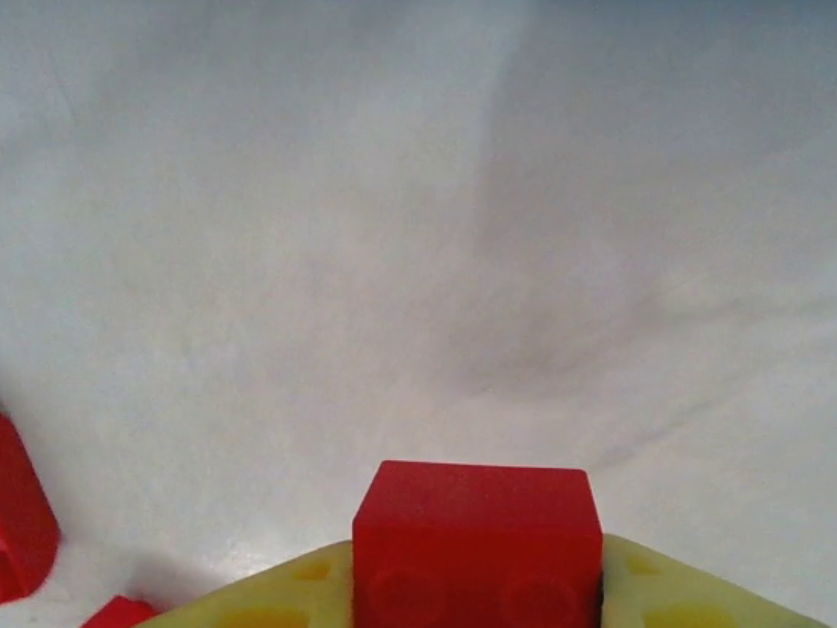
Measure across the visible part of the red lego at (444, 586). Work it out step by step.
Actual span ≈ 3.1 cm
Edges: (354, 586), (599, 586)
Apparent span = 599 − 354 = 245 px
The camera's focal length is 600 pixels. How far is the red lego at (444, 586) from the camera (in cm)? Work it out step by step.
Depth = focal length × actual span / apparent span = 600 × 3.1 / 245 = 7.6 cm
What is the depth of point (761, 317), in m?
0.168
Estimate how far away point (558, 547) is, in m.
0.072
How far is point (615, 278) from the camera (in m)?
0.169
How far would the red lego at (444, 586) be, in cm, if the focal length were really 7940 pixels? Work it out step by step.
Depth = focal length × actual span / apparent span = 7940 × 3.1 / 245 = 100.5 cm
